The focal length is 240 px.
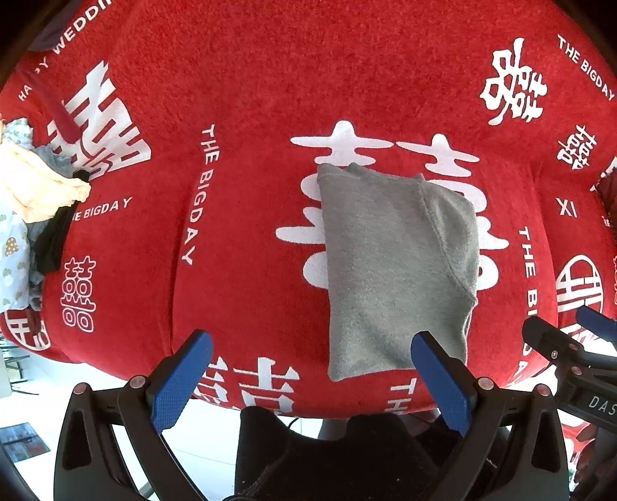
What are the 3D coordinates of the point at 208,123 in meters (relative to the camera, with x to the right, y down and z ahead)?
(-0.182, -0.254, 0.358)

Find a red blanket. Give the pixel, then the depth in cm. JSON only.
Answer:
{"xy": [251, 96], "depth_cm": 31.3}

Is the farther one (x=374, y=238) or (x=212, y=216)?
(x=212, y=216)

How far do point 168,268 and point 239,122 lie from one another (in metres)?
0.291

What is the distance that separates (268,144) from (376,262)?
0.297m

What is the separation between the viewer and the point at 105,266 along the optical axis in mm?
368

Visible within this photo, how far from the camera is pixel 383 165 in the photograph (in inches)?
14.49

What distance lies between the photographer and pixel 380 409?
12.06 inches

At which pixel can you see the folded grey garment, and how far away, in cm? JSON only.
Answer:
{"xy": [389, 269], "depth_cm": 27.0}

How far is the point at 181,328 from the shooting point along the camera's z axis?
0.341 metres

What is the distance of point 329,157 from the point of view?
382 mm

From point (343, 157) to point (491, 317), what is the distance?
371 mm

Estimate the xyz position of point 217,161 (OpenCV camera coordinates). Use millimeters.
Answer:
(-175, -195, 415)

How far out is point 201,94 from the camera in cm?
29.7

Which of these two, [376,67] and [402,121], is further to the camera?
[402,121]

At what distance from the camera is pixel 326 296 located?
12.61 inches

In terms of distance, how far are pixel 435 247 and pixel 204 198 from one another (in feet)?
1.267

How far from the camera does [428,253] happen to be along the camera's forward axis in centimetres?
27.1
